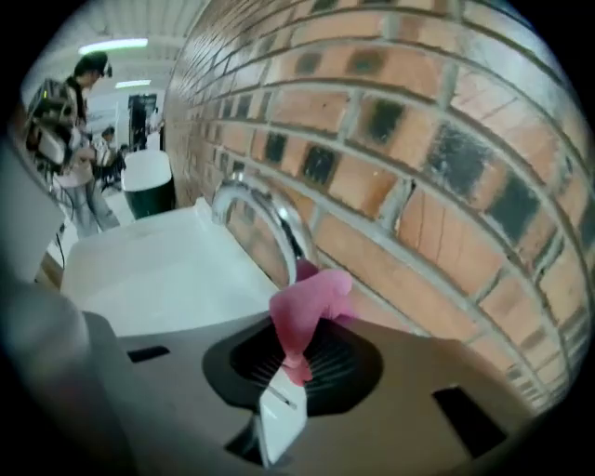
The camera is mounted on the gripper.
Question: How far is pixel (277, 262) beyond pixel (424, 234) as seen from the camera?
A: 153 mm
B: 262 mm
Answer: A

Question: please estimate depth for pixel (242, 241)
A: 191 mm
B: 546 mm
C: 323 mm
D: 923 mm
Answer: C

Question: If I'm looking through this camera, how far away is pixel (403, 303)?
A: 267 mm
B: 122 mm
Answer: B

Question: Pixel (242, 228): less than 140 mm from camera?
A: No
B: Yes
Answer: A

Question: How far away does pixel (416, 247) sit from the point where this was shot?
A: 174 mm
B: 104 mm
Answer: B

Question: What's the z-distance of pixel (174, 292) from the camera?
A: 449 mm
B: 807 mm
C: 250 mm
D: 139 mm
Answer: C

